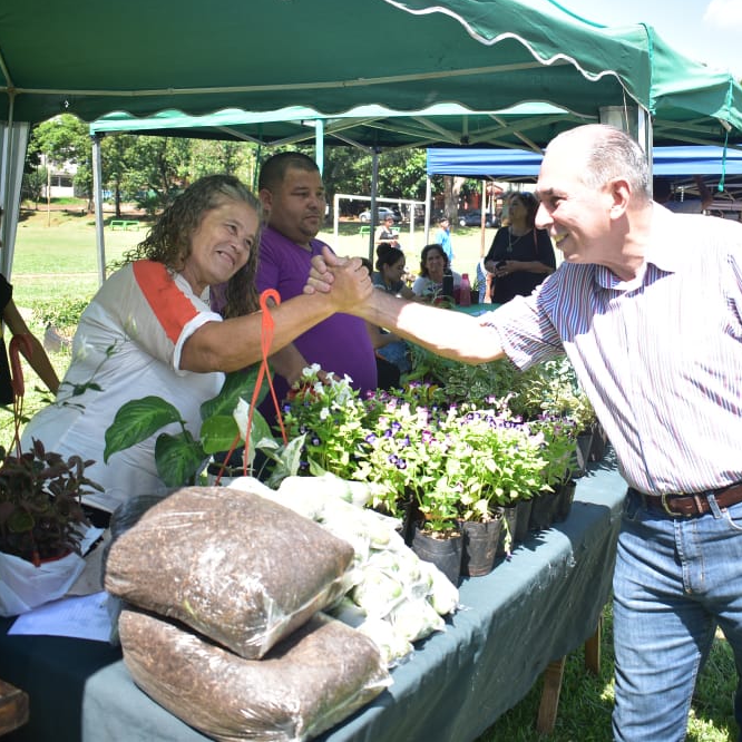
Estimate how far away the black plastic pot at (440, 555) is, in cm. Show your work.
Endpoints: (458, 531), (458, 587)
Actual span: about 14.3 cm
Apparent span = 587 - 531 = 56 px
Focal length: about 810 px
Distance from the camera = focal length * actual span / apparent span = 810 * 14.3 / 56 = 206.8 cm
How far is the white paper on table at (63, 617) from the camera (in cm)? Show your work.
Endpoints: (13, 621), (116, 629)
Actual span: about 21.2 cm
Apparent span = sqrt((116 - 13)^2 + (629 - 621)^2) = 103 px
Distance from the camera = focal length * actual span / apparent span = 810 * 21.2 / 103 = 166.7 cm
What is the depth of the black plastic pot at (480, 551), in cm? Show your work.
Endpoints: (483, 521), (483, 575)
Actual span: about 14.6 cm
Apparent span = 575 - 521 = 54 px
Distance from the camera = focal length * actual span / apparent span = 810 * 14.6 / 54 = 219.0 cm
